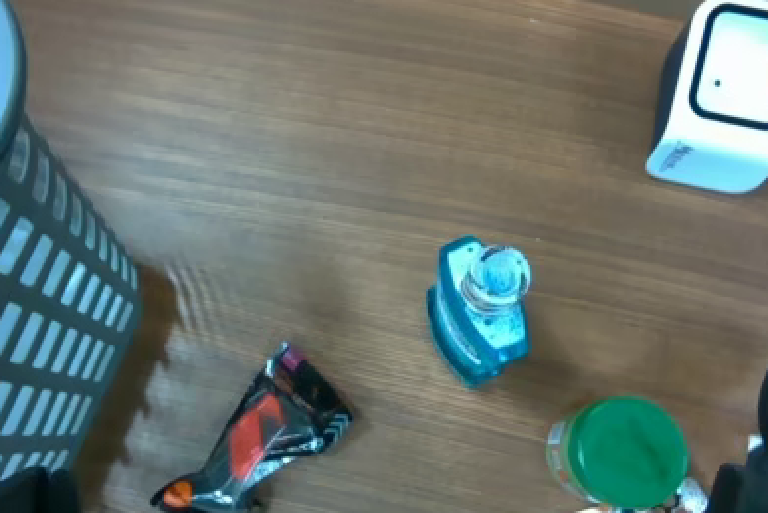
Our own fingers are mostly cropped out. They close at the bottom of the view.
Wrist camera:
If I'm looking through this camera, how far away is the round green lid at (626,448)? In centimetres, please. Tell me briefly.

38.3 cm.

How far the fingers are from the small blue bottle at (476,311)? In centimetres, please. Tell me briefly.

It measures 25.1 cm.

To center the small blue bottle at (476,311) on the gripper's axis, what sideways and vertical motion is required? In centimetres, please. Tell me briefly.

It's 4.7 cm right and 9.6 cm down.

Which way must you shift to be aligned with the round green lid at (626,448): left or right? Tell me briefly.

My answer: right.

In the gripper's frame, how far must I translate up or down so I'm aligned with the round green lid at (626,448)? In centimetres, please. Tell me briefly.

Shift 19.0 cm down.

